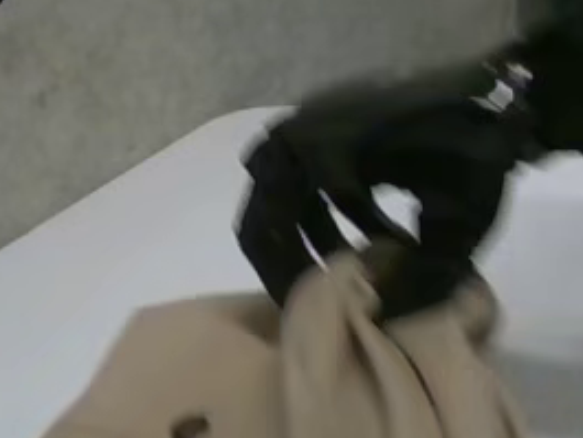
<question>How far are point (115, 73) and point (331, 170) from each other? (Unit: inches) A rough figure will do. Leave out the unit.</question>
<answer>24</answer>
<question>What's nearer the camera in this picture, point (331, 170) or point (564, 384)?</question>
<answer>point (331, 170)</answer>
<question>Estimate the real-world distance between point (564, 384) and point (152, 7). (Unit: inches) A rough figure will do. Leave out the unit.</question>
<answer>26</answer>
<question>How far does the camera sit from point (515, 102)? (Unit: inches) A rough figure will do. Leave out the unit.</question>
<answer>12</answer>
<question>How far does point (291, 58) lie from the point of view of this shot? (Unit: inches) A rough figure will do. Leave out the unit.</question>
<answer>44</answer>
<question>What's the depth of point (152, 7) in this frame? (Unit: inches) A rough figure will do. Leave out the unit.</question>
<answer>36</answer>
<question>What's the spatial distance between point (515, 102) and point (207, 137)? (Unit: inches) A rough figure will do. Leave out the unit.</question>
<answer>25</answer>
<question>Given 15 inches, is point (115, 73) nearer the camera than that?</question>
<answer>Nope</answer>
